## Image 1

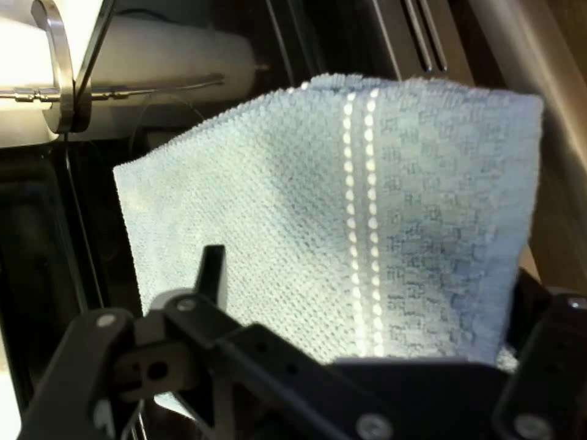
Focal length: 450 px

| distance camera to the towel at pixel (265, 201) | 22.1 cm. |
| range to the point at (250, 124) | 20.9 cm. |
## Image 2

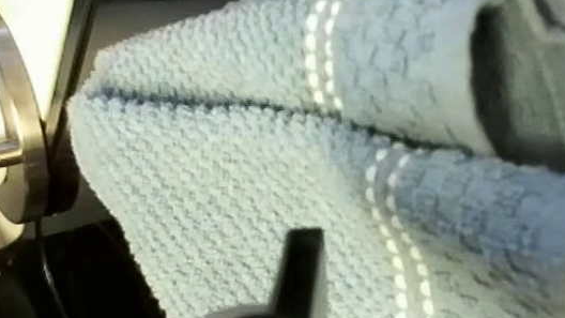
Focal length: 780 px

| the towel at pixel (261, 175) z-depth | 24.5 cm. |
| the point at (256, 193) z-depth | 24.9 cm. |
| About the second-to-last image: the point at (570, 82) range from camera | 19.5 cm. |
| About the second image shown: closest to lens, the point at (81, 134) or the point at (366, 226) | The point at (366, 226). |
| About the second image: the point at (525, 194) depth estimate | 17.5 cm. |
